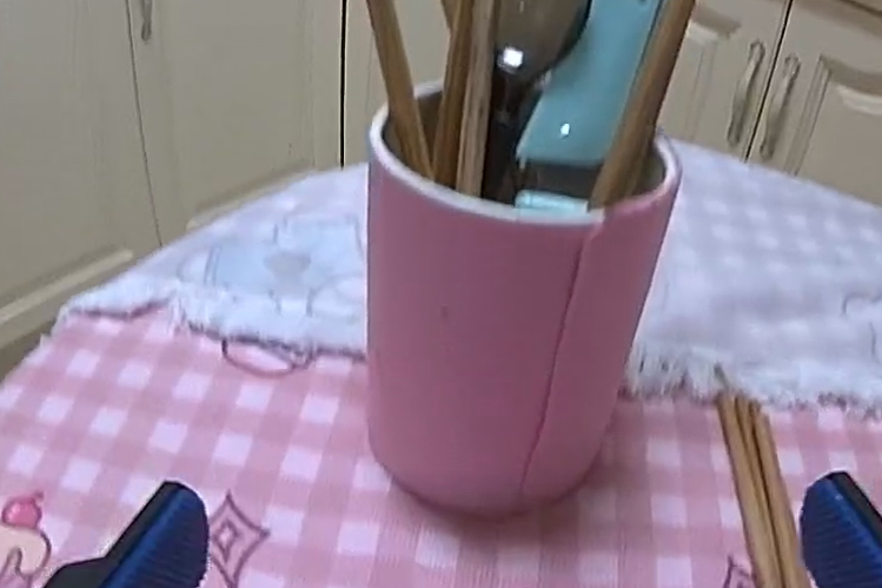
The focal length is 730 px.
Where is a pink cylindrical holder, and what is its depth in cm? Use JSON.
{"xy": [504, 318], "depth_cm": 17.0}
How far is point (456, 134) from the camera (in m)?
0.20
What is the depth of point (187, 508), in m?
0.10
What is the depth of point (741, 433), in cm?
25.2
